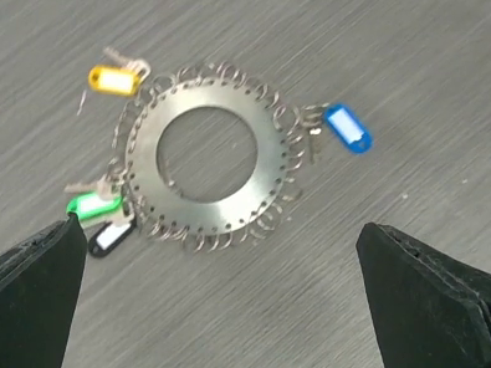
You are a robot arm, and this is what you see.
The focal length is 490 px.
[request] Scanning upward from the bottom edge of the image, which of the yellow-tagged key at pixel 106,80 or the green-tagged key at pixel 90,205 do you hit first?
[reply] the green-tagged key
[request] If you cropped rows off the top of the photo one at a time, which of the yellow-tagged key at pixel 106,80 or the green-tagged key at pixel 90,205 would disappear first?
[reply] the yellow-tagged key
